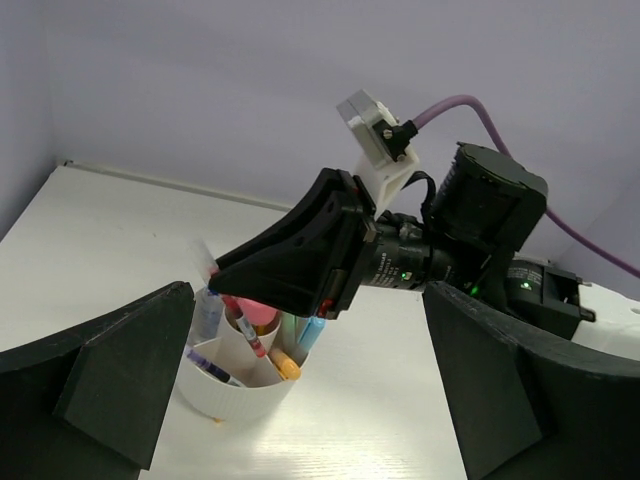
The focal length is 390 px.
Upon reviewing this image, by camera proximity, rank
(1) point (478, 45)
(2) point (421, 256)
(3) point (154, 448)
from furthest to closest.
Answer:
(1) point (478, 45) > (2) point (421, 256) > (3) point (154, 448)

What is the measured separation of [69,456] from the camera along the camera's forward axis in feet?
0.264

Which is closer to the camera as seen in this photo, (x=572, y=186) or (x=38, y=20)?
(x=38, y=20)

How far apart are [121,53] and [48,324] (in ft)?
1.400

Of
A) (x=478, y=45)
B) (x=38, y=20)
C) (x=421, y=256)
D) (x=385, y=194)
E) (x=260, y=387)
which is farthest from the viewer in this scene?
(x=478, y=45)

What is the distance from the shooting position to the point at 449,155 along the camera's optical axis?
2.657ft

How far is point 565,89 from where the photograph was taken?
0.745 meters

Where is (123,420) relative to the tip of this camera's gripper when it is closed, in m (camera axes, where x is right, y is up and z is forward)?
(-0.046, -0.029, -0.049)

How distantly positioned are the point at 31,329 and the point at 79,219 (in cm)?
20.0

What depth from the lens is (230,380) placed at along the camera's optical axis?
40.2cm

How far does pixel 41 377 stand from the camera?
0.236ft

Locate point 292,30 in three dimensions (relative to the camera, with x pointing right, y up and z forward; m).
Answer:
(-0.048, 0.344, 0.621)

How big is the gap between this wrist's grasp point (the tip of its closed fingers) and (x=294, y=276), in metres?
0.136

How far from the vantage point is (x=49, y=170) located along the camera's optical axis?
0.670m

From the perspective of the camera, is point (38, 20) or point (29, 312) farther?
point (38, 20)

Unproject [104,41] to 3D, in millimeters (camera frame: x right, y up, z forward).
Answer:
(-336, 314, 595)

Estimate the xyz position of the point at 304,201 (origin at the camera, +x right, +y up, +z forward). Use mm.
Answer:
(-14, 33, 290)

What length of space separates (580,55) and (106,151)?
88.2 centimetres

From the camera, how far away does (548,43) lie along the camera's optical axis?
0.686 m

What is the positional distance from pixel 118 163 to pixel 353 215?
631 millimetres

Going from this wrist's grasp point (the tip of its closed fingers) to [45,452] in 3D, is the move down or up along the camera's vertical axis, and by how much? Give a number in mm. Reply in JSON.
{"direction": "down", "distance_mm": 23}

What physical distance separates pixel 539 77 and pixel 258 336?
701 millimetres

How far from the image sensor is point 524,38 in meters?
0.676

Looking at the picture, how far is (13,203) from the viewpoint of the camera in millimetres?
559

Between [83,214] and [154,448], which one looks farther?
[83,214]

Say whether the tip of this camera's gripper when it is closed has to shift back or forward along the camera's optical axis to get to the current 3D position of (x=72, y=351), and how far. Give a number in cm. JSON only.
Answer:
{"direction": "back", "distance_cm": 6.7}

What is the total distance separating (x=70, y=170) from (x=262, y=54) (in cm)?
37.7
